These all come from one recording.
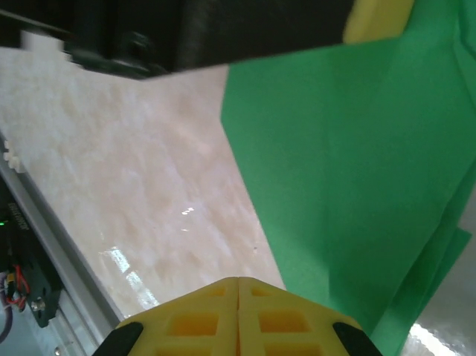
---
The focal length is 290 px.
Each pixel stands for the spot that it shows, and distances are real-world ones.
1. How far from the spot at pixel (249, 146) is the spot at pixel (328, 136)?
Around 3 centimeters.
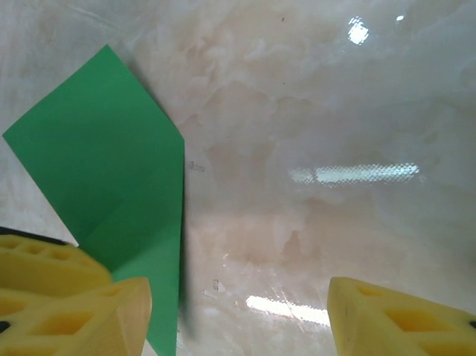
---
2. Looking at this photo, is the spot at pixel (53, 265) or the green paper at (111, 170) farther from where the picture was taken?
Farther: the green paper at (111, 170)
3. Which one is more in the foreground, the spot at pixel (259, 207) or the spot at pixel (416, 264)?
It looks like the spot at pixel (416, 264) is nearer.
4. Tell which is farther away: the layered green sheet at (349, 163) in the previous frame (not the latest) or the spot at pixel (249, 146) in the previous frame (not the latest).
The spot at pixel (249, 146) in the previous frame (not the latest) is farther.
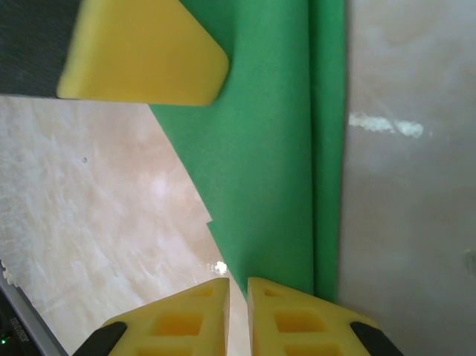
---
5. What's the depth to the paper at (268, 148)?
Approximately 8 centimeters.
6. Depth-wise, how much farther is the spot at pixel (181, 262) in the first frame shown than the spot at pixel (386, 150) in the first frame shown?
That's about 7 centimeters.
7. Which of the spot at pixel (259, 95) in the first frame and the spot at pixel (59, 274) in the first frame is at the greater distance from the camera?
I'd go with the spot at pixel (59, 274) in the first frame.
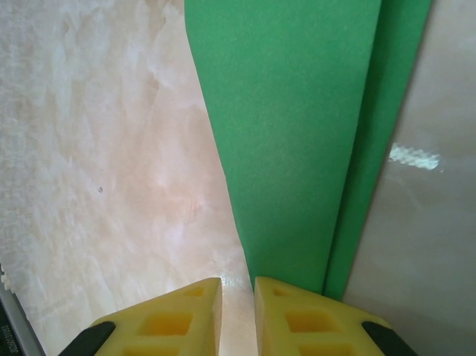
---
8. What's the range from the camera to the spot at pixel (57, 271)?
Roughly 22 centimeters from the viewpoint.
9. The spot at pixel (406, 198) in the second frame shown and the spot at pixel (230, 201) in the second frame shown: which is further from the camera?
The spot at pixel (230, 201) in the second frame shown.
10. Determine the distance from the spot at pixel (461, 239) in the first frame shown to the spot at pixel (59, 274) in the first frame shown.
Looks like 30 centimeters.
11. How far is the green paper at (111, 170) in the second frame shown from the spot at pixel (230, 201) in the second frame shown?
roughly 9 centimeters
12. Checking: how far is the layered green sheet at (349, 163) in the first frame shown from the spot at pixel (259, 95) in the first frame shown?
Roughly 5 centimeters in a straight line.
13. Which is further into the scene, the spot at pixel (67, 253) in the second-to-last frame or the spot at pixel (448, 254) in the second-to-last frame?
The farther one is the spot at pixel (67, 253) in the second-to-last frame.
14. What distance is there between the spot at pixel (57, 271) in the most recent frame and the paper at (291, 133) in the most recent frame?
Around 21 centimeters, point to point.
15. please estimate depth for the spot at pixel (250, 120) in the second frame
Close to 15 centimeters.
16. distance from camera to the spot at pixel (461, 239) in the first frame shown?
That's 8 centimeters.
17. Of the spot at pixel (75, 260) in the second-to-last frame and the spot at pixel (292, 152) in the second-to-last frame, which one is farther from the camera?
The spot at pixel (75, 260) in the second-to-last frame lies farther out.
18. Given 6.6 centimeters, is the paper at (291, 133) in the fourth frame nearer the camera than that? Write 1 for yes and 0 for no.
0
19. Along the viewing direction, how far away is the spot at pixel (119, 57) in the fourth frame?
14 centimeters or so.
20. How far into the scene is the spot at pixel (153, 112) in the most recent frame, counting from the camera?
The spot at pixel (153, 112) in the most recent frame sits about 13 centimeters away.
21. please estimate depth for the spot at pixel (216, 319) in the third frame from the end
17 centimeters from the camera.
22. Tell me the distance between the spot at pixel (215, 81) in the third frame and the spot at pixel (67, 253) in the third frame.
I get 18 centimeters.
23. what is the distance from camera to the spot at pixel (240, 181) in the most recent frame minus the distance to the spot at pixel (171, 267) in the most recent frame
Around -3 centimeters, I think.
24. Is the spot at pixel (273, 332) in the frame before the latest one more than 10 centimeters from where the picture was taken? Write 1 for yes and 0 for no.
0
